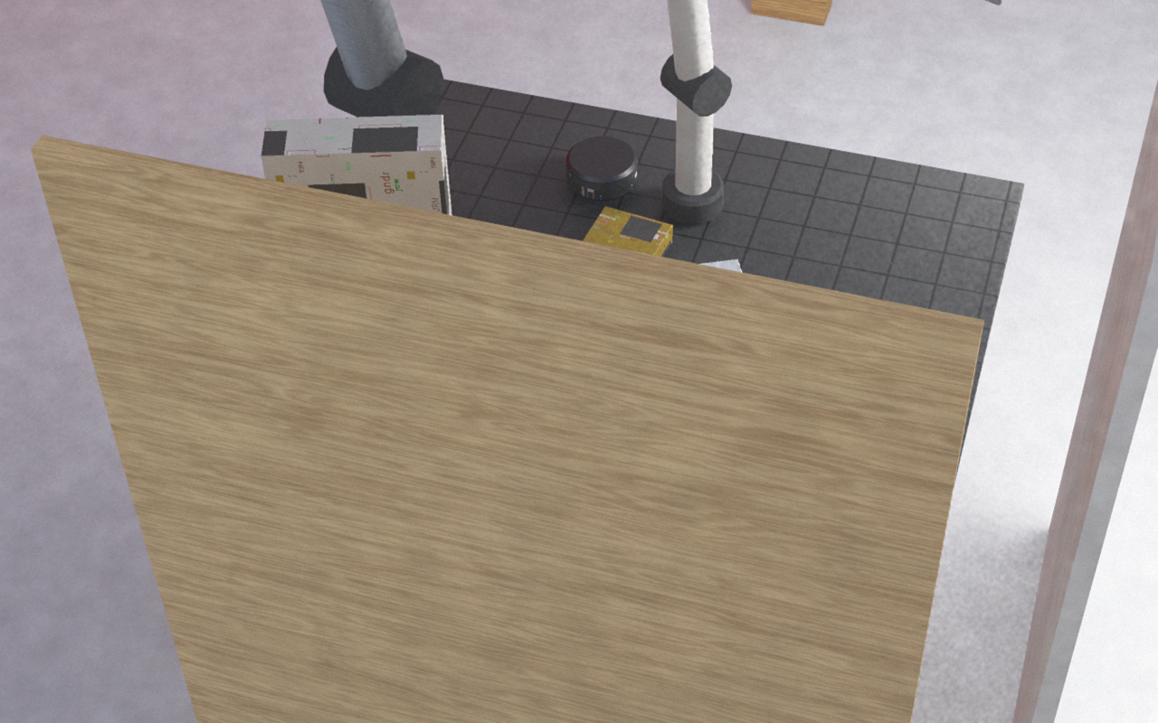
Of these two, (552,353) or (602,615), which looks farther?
(602,615)

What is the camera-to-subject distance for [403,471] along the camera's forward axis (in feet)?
5.863

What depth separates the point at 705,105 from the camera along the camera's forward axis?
2136 millimetres

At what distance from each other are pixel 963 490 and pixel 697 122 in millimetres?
867

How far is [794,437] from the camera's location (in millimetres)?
1592

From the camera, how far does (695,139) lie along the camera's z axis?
218.2cm

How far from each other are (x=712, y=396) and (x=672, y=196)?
0.692 meters

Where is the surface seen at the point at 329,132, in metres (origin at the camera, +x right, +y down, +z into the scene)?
(-0.247, -0.227, 1.919)

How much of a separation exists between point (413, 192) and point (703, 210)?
0.434 metres

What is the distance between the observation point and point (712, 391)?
5.194 feet

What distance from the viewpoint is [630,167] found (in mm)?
2280

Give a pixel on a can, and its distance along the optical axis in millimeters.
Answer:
(602, 168), 2279 millimeters

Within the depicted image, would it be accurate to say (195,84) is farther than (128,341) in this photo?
Yes

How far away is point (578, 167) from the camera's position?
89.80 inches

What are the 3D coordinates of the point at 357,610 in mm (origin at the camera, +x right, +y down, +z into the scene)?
(-226, 254, 1976)

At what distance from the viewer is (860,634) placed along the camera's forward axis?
1750 mm

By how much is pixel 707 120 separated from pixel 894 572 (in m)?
0.682

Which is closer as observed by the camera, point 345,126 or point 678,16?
point 345,126
